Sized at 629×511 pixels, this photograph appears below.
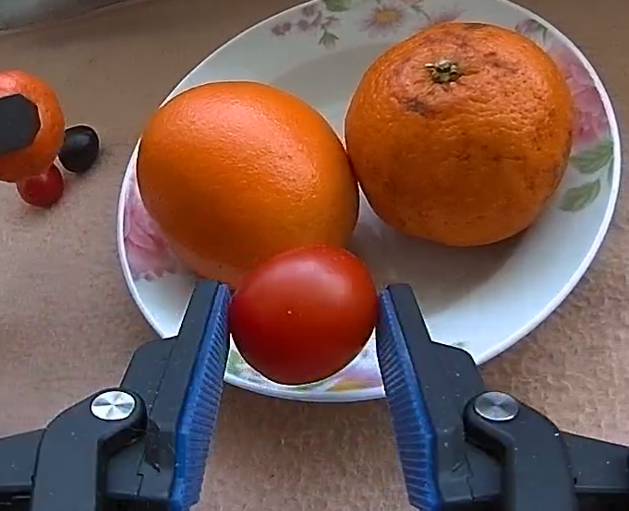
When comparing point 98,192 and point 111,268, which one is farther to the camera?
point 98,192

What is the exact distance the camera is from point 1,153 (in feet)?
0.53

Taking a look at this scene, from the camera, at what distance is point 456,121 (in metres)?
0.14

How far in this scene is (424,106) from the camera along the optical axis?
0.490 feet

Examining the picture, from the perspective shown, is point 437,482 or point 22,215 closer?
point 437,482

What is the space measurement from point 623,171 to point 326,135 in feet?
0.36

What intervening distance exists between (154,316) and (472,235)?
101 mm

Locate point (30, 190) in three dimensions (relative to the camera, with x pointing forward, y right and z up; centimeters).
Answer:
(26.2, -14.4, 2.9)

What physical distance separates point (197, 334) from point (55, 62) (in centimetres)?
32.5

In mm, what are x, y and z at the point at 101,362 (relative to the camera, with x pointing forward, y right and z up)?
(211, -82, -44)

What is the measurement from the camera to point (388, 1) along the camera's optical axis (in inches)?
9.10

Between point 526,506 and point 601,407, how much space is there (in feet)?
0.34

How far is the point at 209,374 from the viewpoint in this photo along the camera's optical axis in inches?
3.82

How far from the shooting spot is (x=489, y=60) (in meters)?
0.15

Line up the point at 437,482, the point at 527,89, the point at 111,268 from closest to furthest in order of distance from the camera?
1. the point at 437,482
2. the point at 527,89
3. the point at 111,268

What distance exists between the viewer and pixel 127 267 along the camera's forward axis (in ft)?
0.63

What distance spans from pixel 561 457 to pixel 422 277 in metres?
0.11

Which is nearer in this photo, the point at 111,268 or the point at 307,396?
the point at 307,396

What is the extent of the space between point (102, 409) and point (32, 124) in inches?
5.02

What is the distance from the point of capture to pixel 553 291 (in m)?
0.14

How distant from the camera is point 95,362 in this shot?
0.21 meters

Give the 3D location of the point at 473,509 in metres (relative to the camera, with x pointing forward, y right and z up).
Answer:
(0.069, 0.021, -0.035)

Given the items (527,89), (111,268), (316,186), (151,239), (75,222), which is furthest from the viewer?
(75,222)
